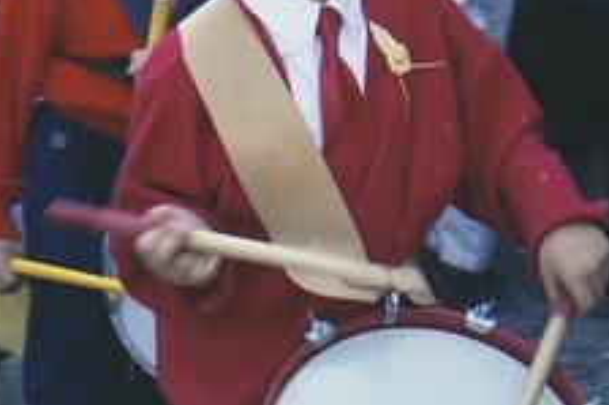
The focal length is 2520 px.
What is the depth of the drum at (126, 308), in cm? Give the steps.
Edges: (106, 238), (153, 377)
Physical size ~ 21.6 cm
Size in the image = sqrt((153 - 106)**2 + (377 - 238)**2) = 147 px
Distance = focal length * physical size / size in the image = 2520 * 21.6 / 147 = 370.3 cm
